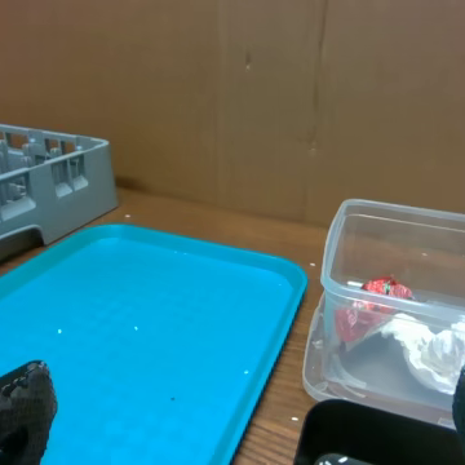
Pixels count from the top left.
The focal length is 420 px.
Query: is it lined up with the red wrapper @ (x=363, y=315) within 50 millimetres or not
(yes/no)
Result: No.
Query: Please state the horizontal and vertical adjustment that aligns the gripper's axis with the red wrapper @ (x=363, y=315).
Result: Right: 79 millimetres / down: 109 millimetres.
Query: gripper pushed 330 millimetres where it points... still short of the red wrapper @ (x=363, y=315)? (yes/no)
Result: No.
